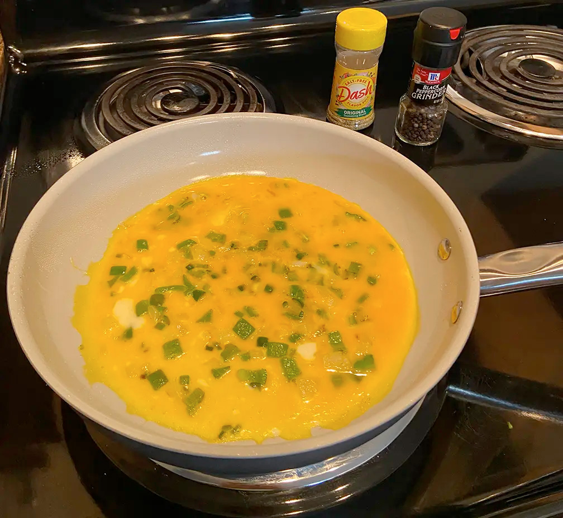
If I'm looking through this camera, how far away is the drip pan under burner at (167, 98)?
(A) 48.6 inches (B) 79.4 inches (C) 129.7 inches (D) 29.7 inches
(D)
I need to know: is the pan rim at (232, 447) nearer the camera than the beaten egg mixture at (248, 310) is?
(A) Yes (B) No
(A)
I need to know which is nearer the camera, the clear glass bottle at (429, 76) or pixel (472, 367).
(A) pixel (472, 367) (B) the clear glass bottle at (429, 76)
(A)
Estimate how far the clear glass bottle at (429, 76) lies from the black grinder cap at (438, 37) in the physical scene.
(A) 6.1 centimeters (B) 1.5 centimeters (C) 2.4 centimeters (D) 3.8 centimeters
(D)
